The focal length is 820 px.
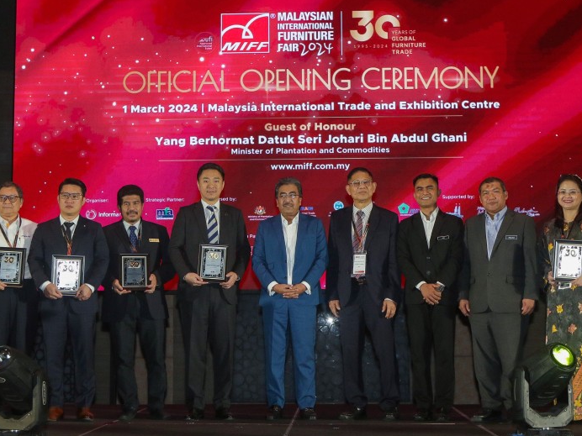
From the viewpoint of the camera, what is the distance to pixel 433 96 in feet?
21.5

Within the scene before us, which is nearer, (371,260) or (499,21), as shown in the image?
(371,260)

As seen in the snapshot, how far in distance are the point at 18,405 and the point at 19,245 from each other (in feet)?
5.14

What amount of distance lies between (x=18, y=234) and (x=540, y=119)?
403 cm

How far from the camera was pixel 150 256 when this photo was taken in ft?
17.8

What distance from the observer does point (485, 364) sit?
534 cm

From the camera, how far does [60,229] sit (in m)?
5.33

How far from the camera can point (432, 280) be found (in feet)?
17.4

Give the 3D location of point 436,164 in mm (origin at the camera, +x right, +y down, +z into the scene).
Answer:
(1136, -420, 6493)

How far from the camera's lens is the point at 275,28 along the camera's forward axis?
6.61m

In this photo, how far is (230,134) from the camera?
6517 millimetres

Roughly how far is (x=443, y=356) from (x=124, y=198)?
2307mm

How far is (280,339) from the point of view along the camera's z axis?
5.38 m

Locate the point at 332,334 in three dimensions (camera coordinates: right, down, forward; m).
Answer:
(0.32, 0.91, 6.42)

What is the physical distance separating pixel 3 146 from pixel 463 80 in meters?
3.75

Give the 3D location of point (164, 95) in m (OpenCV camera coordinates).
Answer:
(-1.02, -0.99, 6.55)

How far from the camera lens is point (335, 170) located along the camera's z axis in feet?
21.2

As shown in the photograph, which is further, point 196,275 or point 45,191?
point 45,191

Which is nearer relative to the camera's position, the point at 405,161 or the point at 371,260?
the point at 371,260

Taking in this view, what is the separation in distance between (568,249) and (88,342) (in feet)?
10.0

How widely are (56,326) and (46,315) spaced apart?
10cm
